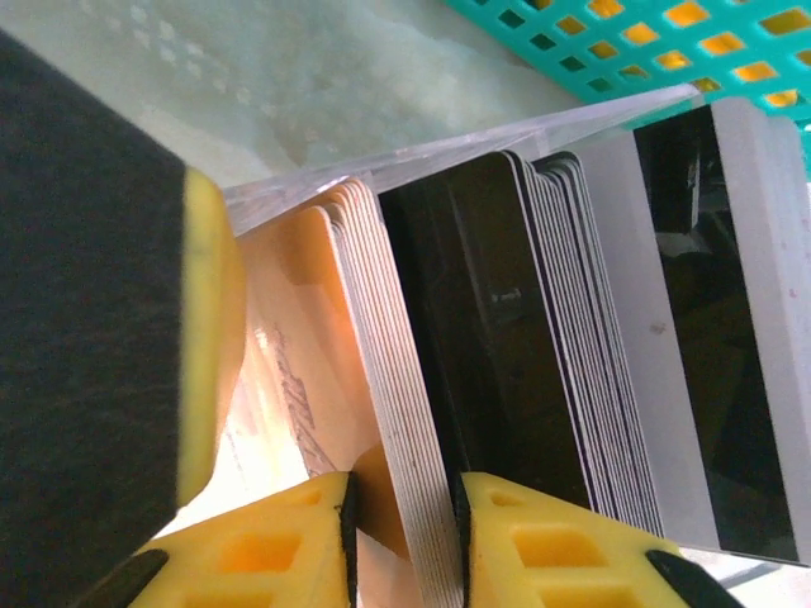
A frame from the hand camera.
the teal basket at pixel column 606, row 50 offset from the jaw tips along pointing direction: 70 millimetres
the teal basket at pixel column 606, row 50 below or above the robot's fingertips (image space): above
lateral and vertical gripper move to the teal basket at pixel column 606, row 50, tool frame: right by 50 millimetres, up by 77 millimetres
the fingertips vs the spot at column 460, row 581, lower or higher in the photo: higher
